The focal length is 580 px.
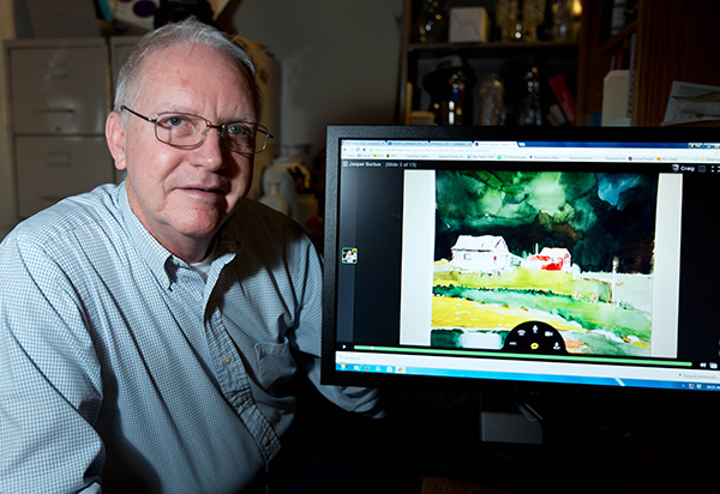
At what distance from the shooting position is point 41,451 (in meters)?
0.64

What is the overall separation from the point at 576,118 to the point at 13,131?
233 centimetres

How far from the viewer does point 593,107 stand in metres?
2.01

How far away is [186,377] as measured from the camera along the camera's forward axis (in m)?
0.83

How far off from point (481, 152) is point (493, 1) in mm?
2087

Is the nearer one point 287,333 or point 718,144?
point 718,144

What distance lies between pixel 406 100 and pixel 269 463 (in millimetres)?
1738

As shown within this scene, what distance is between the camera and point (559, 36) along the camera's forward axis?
2.34 meters

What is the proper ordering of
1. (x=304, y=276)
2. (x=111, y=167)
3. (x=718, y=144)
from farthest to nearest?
(x=111, y=167) > (x=304, y=276) > (x=718, y=144)

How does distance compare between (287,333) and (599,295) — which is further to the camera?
(287,333)

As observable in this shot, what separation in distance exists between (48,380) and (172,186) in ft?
1.02

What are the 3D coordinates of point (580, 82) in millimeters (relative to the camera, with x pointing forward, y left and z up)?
(2098, -803, 601)

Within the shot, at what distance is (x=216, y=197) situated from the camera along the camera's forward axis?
85 centimetres

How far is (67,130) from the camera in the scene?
2.41 metres

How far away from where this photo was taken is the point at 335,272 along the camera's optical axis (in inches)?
30.7

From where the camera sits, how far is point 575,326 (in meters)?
0.75

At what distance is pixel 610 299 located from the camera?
2.45 ft

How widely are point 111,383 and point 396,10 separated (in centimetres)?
237

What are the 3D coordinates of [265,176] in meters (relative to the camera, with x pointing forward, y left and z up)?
(2.48, 0.41, 0.30)

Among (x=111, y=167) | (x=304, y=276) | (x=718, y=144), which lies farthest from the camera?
(x=111, y=167)

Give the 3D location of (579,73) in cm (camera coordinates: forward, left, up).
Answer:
(212, -81, 64)

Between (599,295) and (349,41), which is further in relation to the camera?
(349,41)

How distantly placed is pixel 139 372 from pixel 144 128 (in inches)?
13.7
